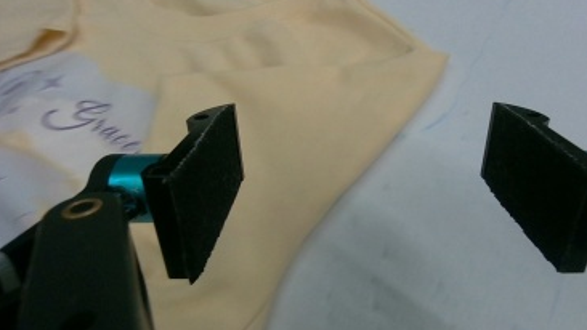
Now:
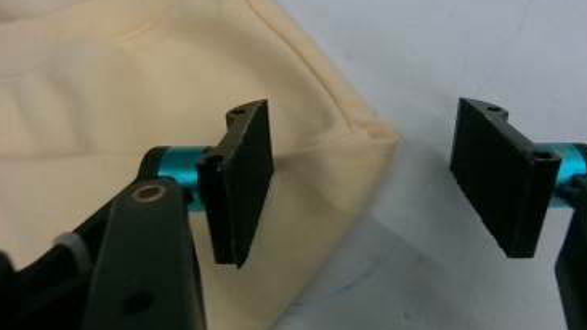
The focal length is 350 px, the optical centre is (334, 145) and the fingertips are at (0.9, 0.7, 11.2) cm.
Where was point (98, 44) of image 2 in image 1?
[274, 22]
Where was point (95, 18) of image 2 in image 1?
[269, 12]
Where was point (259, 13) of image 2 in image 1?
[367, 7]
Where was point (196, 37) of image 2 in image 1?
[328, 20]
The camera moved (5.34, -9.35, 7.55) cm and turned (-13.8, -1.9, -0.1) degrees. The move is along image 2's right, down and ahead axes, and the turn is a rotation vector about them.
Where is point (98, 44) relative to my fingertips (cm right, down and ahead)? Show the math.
Match in image 1: (274, 22)
Lens distortion: small
Corrected for the turn = (274, 22) rotated by (13.8, 1.9, 0.1) degrees = (279, -83)
Shift in x = 279 - 98 = 181 px
Pixels from centre = 279 - 334 = -55 px
Depth = (focal length * move right - pixels from centre * move ahead) / shift = (350 * 5.34 - (-55) * 7.55) / 181 = (1869 - (-415.25)) / 181 = 2284.25 / 181 = 12.6 cm
Right of the camera = (x - centre x) * depth / focal length = (98 - 334) * 12.6 / 350 = -8.5 cm
Down from the camera = (y - centre y) * depth / focal length = (44 - 145) * 12.6 / 350 = -3.6 cm
From the fingertips = (right, down, depth) - fingertips = (-8.5, -3.6, 12.6) - (0.9, 0.7, 11.2) = (-9.4, -4.3, 1.4) cm
Between the fingers? no
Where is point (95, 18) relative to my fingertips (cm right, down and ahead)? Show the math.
Match in image 1: (269, 12)
Lens distortion: small
Corrected for the turn = (269, 12) rotated by (13.8, 1.9, 0.1) degrees = (273, -95)
Shift in x = 273 - 95 = 178 px
Pixels from centre = 273 - 334 = -61 px
Depth = (focal length * move right - pixels from centre * move ahead) / shift = (350 * 5.34 - (-61) * 7.55) / 178 = (1869 - (-460.55)) / 178 = 2329.55 / 178 = 13.1 cm
Right of the camera ≈ -9.1 cm
Down from the camera ≈ -4.8 cm
From the fingertips = (right, down, depth) - fingertips = (-9.1, -4.8, 13.1) - (0.9, 0.7, 11.2) = (-10.0, -5.5, 1.9) cm
Between the fingers? no
